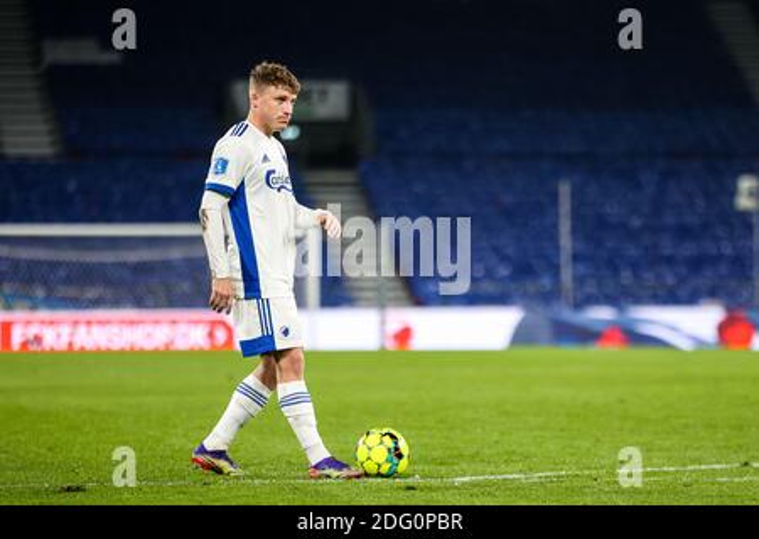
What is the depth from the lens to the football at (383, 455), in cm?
1725.0
